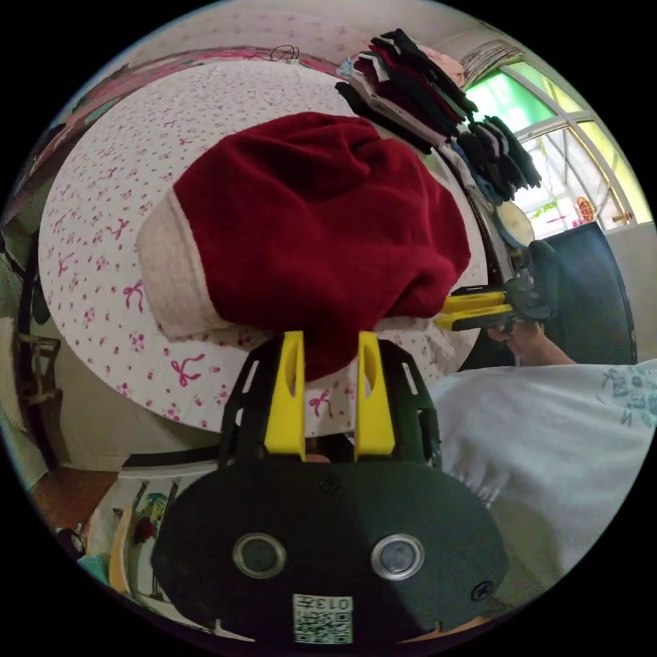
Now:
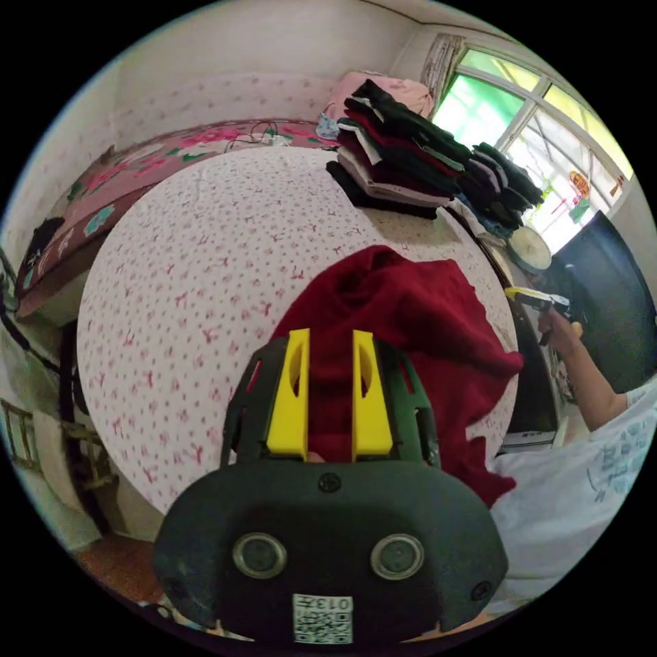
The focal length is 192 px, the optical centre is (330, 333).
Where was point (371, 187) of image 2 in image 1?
[374, 100]
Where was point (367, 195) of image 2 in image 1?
[368, 106]
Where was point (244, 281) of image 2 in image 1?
[232, 118]
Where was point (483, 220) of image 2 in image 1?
[475, 175]
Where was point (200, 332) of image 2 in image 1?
[177, 140]
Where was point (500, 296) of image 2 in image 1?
[477, 238]
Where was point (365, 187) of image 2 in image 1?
[368, 100]
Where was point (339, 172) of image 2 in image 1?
[346, 89]
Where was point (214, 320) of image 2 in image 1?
[193, 134]
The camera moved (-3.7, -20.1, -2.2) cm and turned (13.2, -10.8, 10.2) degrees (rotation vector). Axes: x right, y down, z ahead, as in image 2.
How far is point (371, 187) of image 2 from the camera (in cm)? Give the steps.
Same point in image 1: (374, 100)
Lens distortion: too large to triangulate
Depth ≈ 43.7 cm
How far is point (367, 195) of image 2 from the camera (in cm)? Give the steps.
Same point in image 1: (368, 106)
Lens distortion: too large to triangulate
Depth ≈ 46.9 cm
